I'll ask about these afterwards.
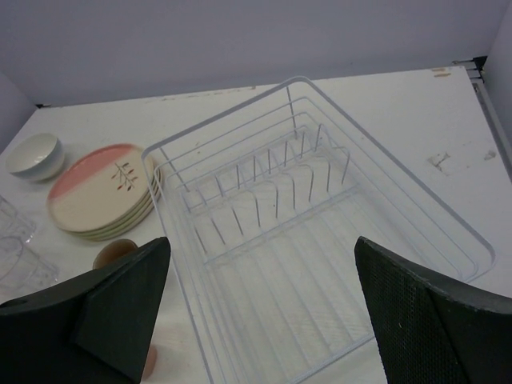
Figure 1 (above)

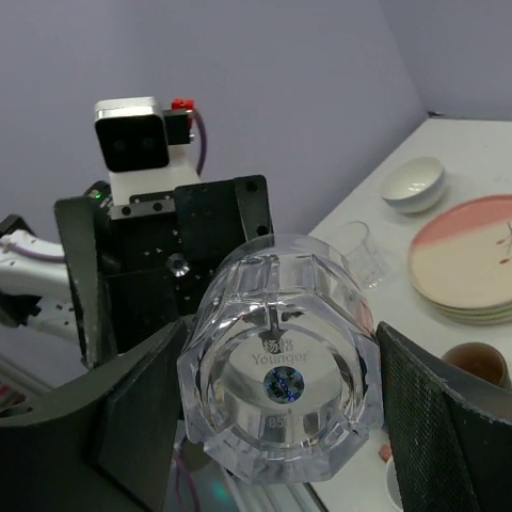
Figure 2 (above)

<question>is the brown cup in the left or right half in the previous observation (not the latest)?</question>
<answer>left</answer>
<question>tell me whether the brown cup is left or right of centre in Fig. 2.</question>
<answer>right</answer>
